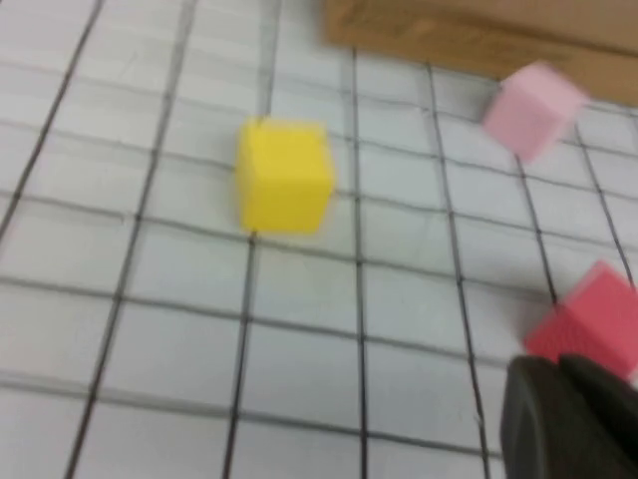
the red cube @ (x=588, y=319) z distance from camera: 23.7 centimeters
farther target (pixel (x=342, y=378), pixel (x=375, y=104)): pixel (x=375, y=104)
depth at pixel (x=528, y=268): 29.5 centimeters
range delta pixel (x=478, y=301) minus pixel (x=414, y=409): 4.0 centimeters
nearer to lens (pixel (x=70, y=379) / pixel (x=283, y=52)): pixel (x=70, y=379)
